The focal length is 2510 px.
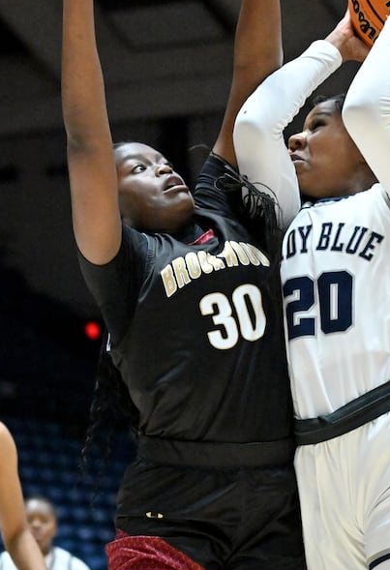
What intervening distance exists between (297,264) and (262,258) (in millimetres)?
245

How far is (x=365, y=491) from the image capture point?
19.2ft

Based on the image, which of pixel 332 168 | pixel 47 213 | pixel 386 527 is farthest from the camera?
pixel 47 213

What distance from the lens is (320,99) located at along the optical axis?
23.6ft

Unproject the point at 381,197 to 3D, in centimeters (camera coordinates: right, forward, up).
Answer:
(47, 633, 22)

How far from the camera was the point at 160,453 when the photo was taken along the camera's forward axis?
6.23m

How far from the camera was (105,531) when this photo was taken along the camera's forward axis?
98.7 ft

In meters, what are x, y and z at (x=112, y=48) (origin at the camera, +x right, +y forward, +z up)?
(-1.18, 35.81, 3.38)

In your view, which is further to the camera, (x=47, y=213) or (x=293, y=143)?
(x=47, y=213)

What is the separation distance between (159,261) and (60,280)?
33.6 meters

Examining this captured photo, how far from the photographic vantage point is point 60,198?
39.8 metres

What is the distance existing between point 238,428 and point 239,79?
1.32 meters

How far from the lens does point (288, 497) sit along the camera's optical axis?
618 centimetres

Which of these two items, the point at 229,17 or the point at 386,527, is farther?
the point at 229,17

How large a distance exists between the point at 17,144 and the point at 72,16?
33665mm

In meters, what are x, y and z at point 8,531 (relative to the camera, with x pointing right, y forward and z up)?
(-0.70, 9.42, -0.93)

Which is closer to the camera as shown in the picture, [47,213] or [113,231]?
[113,231]

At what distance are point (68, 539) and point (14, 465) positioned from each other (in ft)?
61.8

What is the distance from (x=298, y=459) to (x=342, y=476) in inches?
8.9

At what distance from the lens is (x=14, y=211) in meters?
40.1

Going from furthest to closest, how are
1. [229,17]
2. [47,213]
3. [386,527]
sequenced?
[47,213] → [229,17] → [386,527]

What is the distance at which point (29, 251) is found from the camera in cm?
3967

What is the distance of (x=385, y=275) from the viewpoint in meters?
6.13
